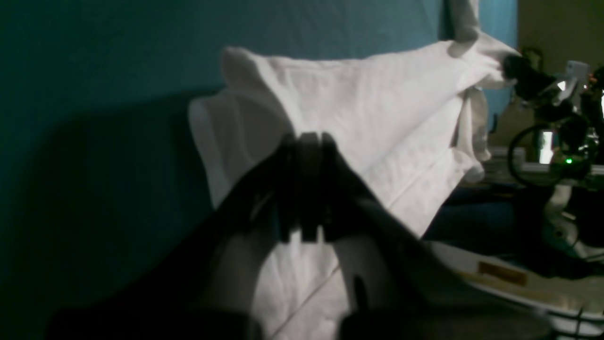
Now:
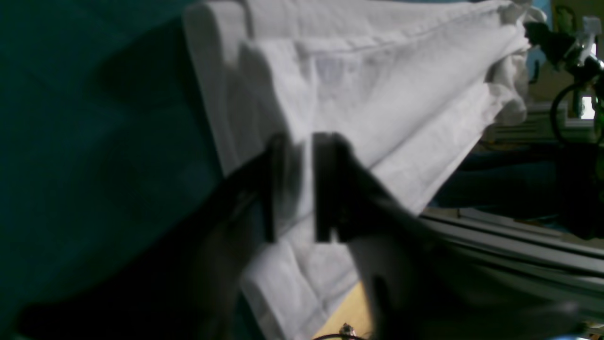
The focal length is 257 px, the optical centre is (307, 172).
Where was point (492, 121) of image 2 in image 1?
[456, 186]
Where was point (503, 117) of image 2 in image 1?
[466, 180]
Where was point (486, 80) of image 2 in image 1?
[451, 145]
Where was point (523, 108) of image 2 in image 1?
[481, 170]
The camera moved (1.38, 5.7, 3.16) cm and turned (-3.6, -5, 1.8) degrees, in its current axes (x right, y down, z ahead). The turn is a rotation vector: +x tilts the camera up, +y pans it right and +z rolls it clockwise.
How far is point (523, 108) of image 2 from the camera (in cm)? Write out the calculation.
In image 1: (481, 170)
Lens distortion: small
Corrected for the turn = (481, 170) rotated by (3.6, 5, -1.8) degrees = (516, 147)
Shift in y = 147 - 108 = 39 px
Pixels from centre = 147 - 172 = -25 px
Depth = (focal length × move down - pixels from centre × move ahead) / shift = (257 × 5.7 - (-25) × 3.16) / 39 = (1464.9 - (-79)) / 39 = 1543.9 / 39 = 39.6 cm
